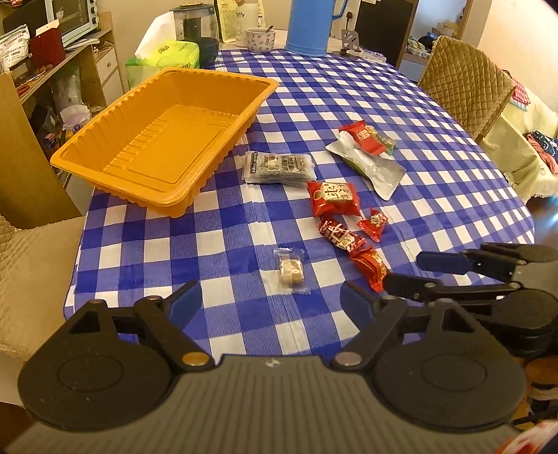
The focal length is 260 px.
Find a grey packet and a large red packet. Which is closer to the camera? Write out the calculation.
Grey packet: at (277, 168), depth ≈ 30.0 cm
Large red packet: at (333, 198), depth ≈ 26.9 cm
Comparison: 26.9 < 30.0
Closer to the camera: large red packet
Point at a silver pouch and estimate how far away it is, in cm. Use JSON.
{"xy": [369, 168], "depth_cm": 32.3}
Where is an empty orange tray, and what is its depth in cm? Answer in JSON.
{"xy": [167, 139], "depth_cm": 35.0}
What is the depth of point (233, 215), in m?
0.277
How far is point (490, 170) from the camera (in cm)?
41.3
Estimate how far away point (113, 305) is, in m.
0.203
